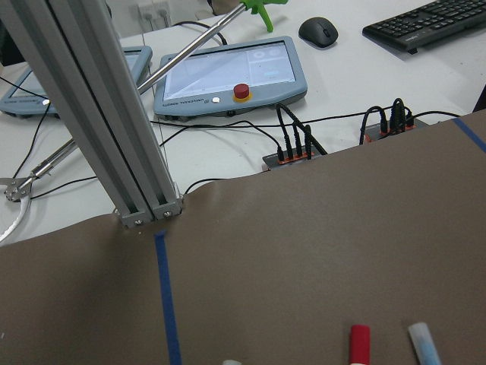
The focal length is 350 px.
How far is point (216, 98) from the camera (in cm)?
66.3
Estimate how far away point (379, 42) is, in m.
0.79
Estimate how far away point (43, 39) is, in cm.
23.9
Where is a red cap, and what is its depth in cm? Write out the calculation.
Position in the image: (360, 332)
Edge pixels: (350, 344), (369, 345)
Apparent span = √((369 − 350)² + (345 − 344)²) = 19 px
Real span ≈ 1.5 cm
Distance from the camera = focal length × real span / apparent span = 350 × 1.5 / 19 = 27.6 cm
